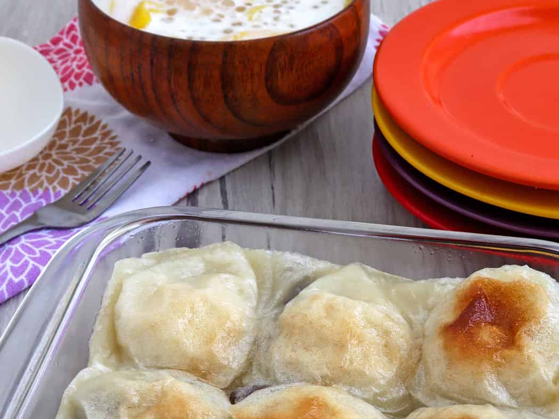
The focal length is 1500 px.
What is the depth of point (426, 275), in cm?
54.3
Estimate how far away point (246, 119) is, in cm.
62.2
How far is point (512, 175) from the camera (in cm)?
56.5
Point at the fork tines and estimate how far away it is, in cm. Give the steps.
Pixel: (109, 179)
Edges: (76, 204), (140, 156)
Apparent span = √((140 − 76)² + (204 − 156)²) = 80 px
True span ≈ 3.4 cm
Depth = focal length × true span / apparent span = 1500 × 3.4 / 80 = 63.8 cm
